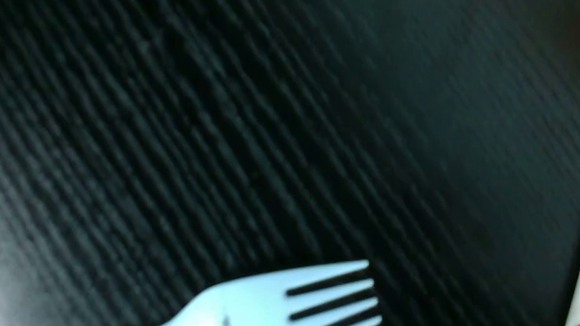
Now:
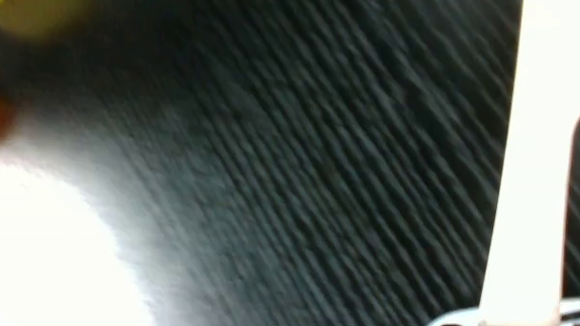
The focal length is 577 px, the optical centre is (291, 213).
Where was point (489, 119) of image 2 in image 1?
[254, 70]
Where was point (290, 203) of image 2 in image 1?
[25, 165]
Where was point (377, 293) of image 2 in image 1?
[134, 270]
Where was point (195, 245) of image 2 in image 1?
out of view
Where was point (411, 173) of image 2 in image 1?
[171, 129]
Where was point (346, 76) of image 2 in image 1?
[90, 11]
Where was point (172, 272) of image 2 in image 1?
out of view
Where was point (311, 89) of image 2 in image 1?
[46, 24]
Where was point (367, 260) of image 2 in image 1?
[122, 233]
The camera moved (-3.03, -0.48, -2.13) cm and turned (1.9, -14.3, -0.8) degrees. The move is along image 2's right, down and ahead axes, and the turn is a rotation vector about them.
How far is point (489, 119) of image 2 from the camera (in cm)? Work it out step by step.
In image 1: (254, 70)
Lens distortion: small
Without the rotation = (254, 70) rotated by (-1.9, 14.3, 0.8) degrees = (401, 89)
Parallax in x = 401 - 489 = -88 px
Pixels from centre = 401 - 291 = 110 px
Depth = (focal length · move right - pixels from centre · move ahead) / parallax = (577 · (-3.03) - 110 · (-2.13)) / (-88) = (-1748.31 - (-234.3)) / (-88) = -1514.01 / (-88) = 17.2 cm
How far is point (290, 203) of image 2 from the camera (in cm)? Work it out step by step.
In image 1: (25, 165)
Lens distortion: small
Without the rotation = (25, 165) rotated by (-1.9, 14.3, 0.8) degrees = (185, 185)
Parallax in x = 185 - 290 = -105 px
Pixels from centre = 185 - 291 = -106 px
Depth = (focal length · move right - pixels from centre · move ahead) / parallax = (577 · (-3.03) - (-106) · (-2.13)) / (-105) = (-1748.31 - 225.78) / (-105) = -1974.09 / (-105) = 18.8 cm
